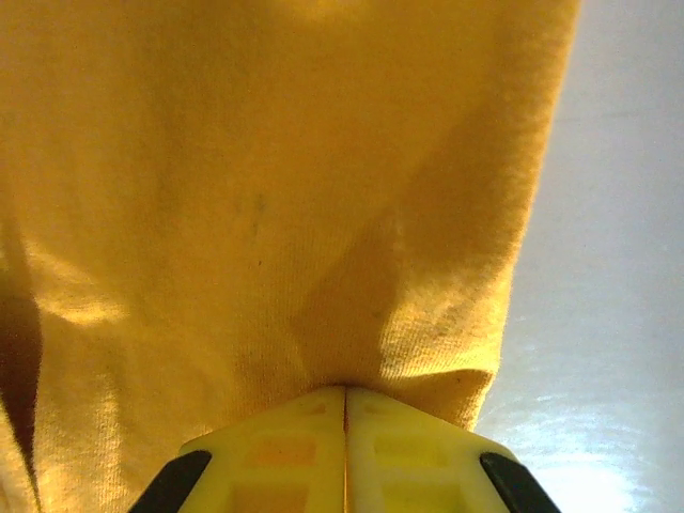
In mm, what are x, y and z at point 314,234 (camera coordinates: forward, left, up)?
(76, 5, 4)

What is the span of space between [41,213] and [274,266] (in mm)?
43

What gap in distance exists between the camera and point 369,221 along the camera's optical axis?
0.249 ft

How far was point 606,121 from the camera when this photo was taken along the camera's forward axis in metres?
0.066

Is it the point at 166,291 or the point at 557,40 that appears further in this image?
the point at 166,291

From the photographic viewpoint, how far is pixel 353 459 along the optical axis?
6.3 cm

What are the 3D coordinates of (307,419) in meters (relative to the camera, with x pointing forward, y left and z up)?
(0.075, 0.006, -0.029)

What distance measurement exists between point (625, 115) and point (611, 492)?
0.091 m

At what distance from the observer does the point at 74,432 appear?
0.091 meters

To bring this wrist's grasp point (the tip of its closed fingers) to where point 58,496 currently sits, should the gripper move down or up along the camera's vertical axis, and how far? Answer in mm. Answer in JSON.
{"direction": "down", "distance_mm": 21}

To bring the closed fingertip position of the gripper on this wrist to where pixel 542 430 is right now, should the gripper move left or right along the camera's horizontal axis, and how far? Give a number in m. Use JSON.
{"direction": "right", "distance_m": 0.045}

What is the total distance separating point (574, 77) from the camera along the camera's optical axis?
0.063 meters

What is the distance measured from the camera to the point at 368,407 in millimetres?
79

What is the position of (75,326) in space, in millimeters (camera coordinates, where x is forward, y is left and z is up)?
(86, 54, -14)

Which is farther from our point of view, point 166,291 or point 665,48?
point 166,291

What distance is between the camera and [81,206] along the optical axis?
0.076m

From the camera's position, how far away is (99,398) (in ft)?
0.294

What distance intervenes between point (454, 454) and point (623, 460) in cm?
6.2

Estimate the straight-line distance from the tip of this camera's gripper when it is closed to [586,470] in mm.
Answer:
61

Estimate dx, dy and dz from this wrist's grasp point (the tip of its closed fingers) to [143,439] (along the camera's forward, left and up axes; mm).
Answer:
(0, 46, -8)

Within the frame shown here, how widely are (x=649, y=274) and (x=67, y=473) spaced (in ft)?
0.419

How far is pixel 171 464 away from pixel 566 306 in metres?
0.074

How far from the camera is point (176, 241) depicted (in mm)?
78
